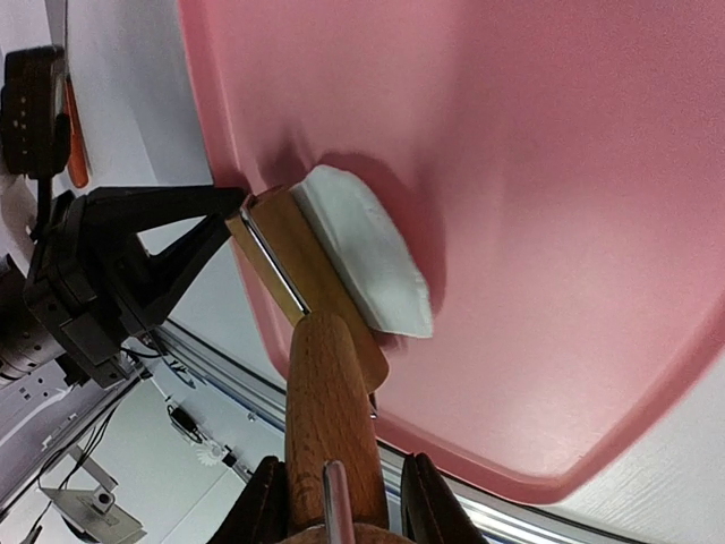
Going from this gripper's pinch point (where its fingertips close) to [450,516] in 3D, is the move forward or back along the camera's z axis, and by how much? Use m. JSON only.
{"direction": "back", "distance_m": 0.030}

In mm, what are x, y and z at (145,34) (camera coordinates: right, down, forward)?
(-102, -117, 148)

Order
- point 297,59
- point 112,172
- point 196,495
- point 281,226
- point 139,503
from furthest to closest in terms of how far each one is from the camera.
point 196,495 > point 139,503 > point 112,172 > point 281,226 > point 297,59

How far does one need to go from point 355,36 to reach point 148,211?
4.44 inches

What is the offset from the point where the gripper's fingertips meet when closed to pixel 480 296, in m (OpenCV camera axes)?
(0.044, -0.043, 0.045)

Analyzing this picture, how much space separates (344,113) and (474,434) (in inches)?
7.06

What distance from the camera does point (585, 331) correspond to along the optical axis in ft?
0.40

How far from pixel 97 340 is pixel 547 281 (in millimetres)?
177

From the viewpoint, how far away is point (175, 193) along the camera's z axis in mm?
162

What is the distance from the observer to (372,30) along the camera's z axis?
3.87 inches

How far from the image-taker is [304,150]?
0.14m

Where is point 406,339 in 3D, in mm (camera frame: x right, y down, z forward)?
(24, 31, 181)

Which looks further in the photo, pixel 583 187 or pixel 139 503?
pixel 139 503

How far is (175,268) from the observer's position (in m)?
0.18

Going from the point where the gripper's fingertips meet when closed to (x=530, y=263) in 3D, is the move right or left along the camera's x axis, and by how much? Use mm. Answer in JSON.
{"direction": "right", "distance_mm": 55}

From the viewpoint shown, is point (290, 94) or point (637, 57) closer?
point (637, 57)

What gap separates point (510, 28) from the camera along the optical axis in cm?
7.8

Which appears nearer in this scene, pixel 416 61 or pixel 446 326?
pixel 416 61

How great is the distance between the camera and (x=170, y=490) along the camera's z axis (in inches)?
55.79

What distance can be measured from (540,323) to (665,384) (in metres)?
0.06

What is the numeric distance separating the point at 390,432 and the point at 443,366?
0.10 metres

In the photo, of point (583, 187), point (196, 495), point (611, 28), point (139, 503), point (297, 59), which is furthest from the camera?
point (196, 495)

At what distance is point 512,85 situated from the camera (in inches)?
3.46

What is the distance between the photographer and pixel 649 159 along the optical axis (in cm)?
7.7

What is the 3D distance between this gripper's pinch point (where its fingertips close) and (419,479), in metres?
0.02

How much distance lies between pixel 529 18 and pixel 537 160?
0.127 feet

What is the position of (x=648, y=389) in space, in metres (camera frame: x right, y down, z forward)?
(0.113, 0.045, 0.117)
